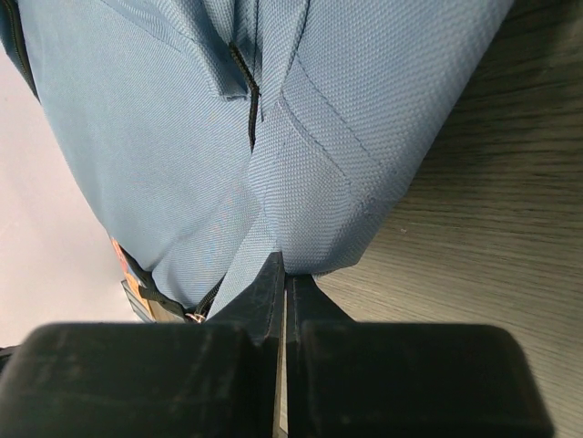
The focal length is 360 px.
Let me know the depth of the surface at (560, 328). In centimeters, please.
10.5 centimeters
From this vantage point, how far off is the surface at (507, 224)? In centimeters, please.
10.5 centimeters
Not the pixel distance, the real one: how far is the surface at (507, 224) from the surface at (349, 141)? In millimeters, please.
53 millimeters
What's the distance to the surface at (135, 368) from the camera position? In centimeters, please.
3.2 centimeters
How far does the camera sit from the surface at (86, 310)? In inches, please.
28.0 inches
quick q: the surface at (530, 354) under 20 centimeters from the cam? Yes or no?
Yes
